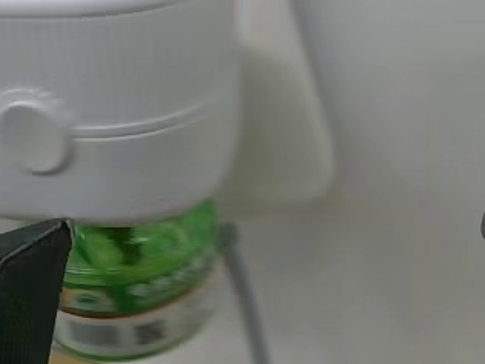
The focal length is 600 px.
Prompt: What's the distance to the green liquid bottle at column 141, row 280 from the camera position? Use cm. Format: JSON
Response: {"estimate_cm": 13.3}

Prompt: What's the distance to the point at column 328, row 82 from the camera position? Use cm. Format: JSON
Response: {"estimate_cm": 19.8}

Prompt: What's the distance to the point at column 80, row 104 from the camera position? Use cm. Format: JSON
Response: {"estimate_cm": 10.2}

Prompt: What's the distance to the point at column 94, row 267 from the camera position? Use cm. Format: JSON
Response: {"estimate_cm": 12.8}

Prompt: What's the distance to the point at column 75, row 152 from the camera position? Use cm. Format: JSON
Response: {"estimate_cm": 10.6}

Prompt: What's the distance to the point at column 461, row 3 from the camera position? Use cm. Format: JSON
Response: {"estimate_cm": 16.7}

